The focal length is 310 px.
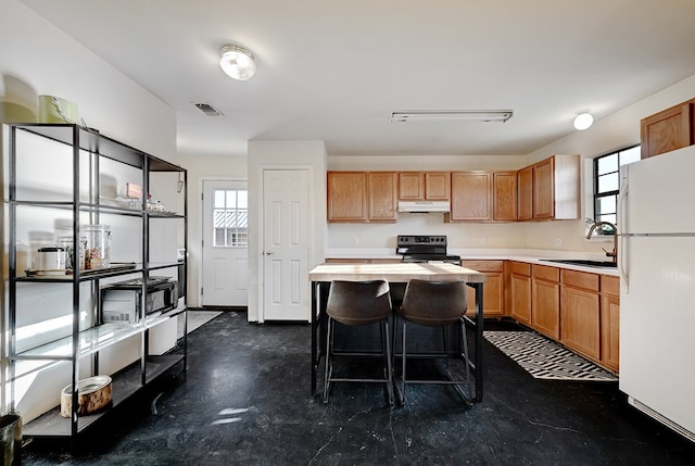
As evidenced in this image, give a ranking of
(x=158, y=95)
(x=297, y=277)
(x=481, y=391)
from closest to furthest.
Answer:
(x=481, y=391)
(x=158, y=95)
(x=297, y=277)

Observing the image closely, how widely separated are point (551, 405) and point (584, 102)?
8.83ft

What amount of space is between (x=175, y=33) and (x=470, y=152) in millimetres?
4032

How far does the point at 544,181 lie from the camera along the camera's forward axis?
12.6 ft

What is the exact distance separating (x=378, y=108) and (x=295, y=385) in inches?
103

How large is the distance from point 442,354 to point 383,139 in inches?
105

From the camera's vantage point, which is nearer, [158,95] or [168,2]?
[168,2]

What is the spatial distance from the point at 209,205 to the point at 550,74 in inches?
178

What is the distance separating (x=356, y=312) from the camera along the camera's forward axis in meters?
2.09

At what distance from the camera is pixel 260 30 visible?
6.17 feet

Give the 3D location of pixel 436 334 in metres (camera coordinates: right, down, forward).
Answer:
(0.78, 0.89, 2.70)

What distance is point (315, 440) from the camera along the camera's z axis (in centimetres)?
177

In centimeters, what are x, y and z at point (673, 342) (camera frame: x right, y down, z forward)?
(191, 64, 179)

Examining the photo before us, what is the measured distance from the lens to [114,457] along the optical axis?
64.1 inches

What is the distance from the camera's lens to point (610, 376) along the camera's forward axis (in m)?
2.54

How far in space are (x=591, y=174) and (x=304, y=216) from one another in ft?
11.4

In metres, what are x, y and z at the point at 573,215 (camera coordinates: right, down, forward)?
(2.70, -0.21, 3.65)

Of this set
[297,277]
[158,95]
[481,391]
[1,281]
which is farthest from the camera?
[297,277]

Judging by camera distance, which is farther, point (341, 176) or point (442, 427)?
point (341, 176)

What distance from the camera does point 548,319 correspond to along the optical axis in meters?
3.32

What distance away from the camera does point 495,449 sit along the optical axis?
1.70 metres

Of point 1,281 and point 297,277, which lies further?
point 297,277

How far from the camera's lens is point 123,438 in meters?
1.79
